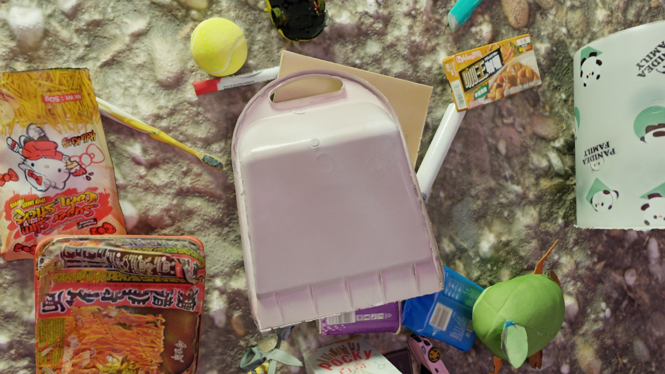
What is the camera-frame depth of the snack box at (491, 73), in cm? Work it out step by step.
Edge pixels: (449, 85), (536, 59)
True size across the view: about 12.5 cm
Size in pixels = sqrt((536 - 449)^2 + (85 - 59)^2) = 91 px
Focal length: about 480 px
Distance = focal length * true size / size in pixels = 480 * 12.5 / 91 = 65.9 cm
